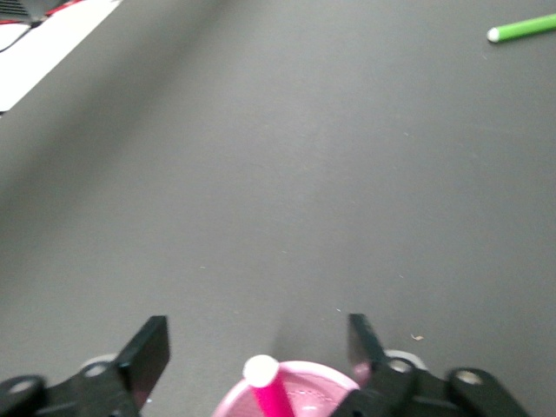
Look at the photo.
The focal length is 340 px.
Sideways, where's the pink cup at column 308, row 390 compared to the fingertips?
26 mm right.
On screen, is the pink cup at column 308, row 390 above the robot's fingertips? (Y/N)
N.
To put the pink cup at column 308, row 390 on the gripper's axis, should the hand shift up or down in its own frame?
Down.
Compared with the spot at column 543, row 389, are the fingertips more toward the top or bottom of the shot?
Top.
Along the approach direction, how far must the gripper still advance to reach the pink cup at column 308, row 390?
Roughly 16 mm.
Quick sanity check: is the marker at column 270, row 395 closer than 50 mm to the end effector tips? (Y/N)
Y.
